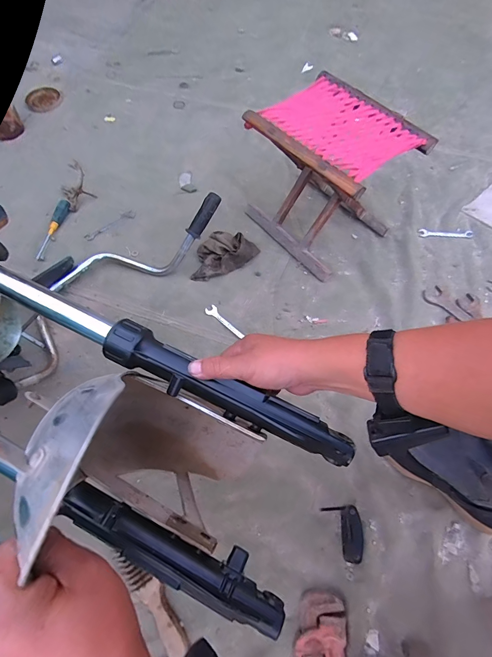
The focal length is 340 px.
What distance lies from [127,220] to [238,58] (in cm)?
95.6

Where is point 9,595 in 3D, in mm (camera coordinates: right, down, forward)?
(-133, 150, 193)

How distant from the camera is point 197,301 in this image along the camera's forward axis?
2.829ft

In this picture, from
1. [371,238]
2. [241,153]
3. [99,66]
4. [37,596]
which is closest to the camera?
[37,596]

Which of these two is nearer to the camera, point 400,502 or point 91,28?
point 400,502

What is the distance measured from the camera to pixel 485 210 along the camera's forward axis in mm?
957

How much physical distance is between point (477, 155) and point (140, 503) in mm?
1290

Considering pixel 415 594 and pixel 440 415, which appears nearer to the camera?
pixel 440 415

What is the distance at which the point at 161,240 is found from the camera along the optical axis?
963 mm

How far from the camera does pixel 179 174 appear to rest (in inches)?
42.49

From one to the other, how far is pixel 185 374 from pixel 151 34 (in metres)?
1.77

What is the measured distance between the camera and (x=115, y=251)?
3.041 feet

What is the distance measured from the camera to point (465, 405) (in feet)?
0.87

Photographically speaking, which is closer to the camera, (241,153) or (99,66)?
(241,153)

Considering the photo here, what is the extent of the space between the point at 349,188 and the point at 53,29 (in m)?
1.65

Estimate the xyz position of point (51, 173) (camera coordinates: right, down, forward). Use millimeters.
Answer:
(-609, -485, 1072)

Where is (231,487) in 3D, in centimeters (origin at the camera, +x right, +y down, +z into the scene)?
(-2.9, 30.8, 66.6)

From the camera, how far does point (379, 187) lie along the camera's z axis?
1005mm

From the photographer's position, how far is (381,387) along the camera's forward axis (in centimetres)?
31.0

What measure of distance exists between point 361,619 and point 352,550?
109 millimetres

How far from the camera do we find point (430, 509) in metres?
0.64

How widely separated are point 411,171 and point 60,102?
123.3 centimetres

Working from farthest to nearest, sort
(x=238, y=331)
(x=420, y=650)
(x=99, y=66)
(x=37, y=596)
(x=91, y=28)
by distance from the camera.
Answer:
(x=91, y=28), (x=99, y=66), (x=238, y=331), (x=420, y=650), (x=37, y=596)
